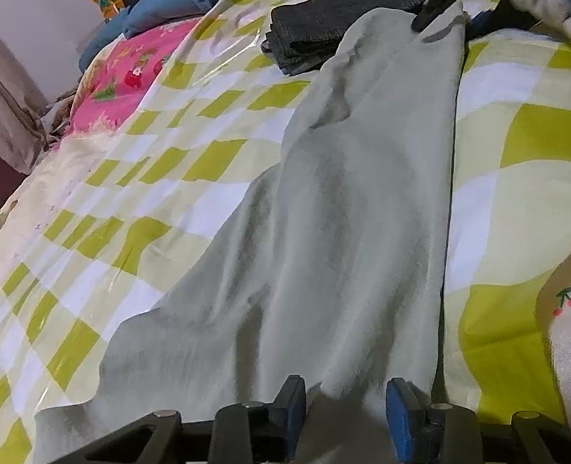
### camera to the surface at <376, 23> distance pls
35.4 cm

### camera to the surface at <87, 192> distance pls
58.5 cm

### camera to the surface at <132, 337> distance pls
21.4 cm

### camera to the surface at <529, 97> distance pls
18.4 cm

### camera to the surface at <47, 429> distance pls
18.7 cm

### camera to the surface at <478, 259> distance pls
14.5 cm

### Between the surface at <529, 97> and the surface at <478, 259>, how far is it?
11.2 cm

